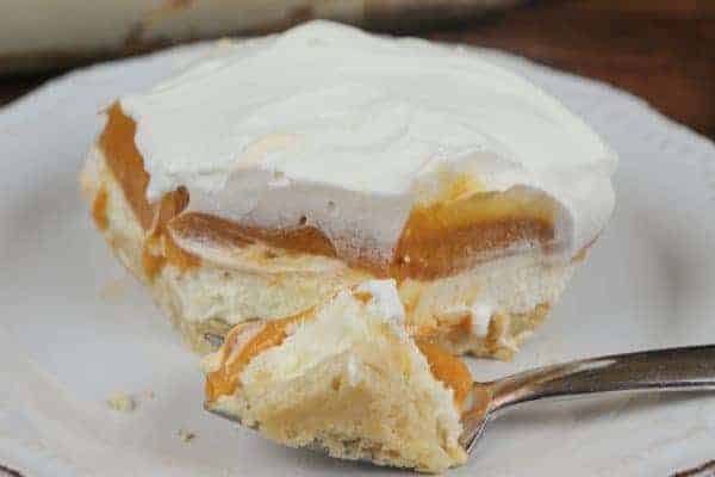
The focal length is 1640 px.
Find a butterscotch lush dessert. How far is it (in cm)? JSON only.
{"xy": [350, 186], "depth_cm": 26.4}
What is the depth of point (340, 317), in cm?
24.6
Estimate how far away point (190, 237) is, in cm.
27.7
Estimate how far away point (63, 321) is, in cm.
28.6
